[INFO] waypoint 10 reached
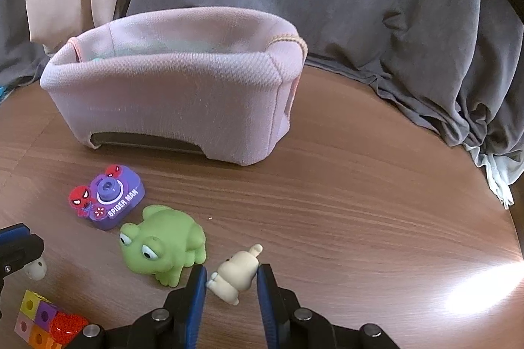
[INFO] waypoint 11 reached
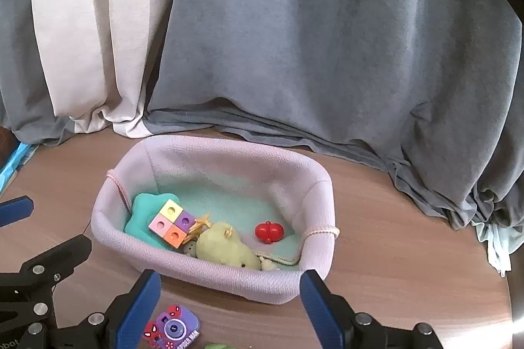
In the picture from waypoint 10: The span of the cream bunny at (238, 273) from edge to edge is eighteen millimetres.
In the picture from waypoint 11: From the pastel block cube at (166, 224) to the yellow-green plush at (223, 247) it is sixty-six millimetres.
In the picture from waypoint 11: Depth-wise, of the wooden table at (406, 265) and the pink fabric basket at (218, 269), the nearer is the pink fabric basket.
